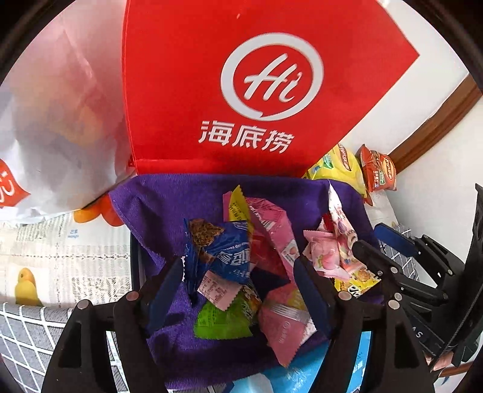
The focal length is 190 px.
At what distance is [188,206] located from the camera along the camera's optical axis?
0.650 ft

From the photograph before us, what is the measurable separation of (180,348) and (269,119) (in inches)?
9.02

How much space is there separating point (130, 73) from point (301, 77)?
126 millimetres

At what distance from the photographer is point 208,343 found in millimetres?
144

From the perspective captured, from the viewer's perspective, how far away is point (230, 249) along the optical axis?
127 mm

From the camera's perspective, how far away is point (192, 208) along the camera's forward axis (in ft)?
0.657

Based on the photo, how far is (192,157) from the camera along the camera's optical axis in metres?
0.182

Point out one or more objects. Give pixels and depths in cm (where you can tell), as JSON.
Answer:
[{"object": "purple cloth", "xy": [169, 205], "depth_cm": 18.9}, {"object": "white plastic bag", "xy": [60, 121]}, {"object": "blue cookie packet", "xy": [232, 254], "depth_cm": 12.7}, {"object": "tall red paper bag", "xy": [241, 91], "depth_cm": 12.2}]

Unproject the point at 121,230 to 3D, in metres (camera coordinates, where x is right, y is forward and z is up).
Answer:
(-0.131, 0.175, -0.022)

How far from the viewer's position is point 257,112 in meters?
0.144

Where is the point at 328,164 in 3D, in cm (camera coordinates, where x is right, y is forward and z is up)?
(14.7, 27.4, 7.5)

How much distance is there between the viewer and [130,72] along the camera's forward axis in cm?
8.2

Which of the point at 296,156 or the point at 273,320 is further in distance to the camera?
the point at 296,156

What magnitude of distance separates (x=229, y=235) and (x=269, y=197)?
0.122 m

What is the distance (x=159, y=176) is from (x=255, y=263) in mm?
128

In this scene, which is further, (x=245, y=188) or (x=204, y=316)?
(x=245, y=188)

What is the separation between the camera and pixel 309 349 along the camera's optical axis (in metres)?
0.137

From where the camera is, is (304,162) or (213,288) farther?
(304,162)
